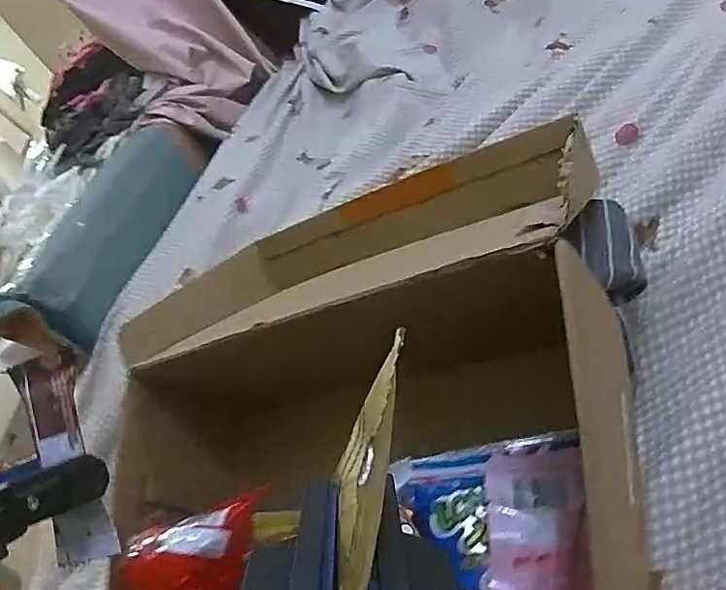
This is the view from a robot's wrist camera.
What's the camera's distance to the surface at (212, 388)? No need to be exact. About 37 centimetres.
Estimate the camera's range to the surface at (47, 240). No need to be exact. About 63 centimetres.
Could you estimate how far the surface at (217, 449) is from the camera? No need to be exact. About 40 centimetres.
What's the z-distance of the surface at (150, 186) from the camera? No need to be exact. About 81 centimetres.
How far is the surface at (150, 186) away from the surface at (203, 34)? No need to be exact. About 44 centimetres.
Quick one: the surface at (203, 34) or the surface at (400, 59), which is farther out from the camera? The surface at (203, 34).
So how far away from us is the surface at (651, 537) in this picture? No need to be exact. About 25 centimetres.
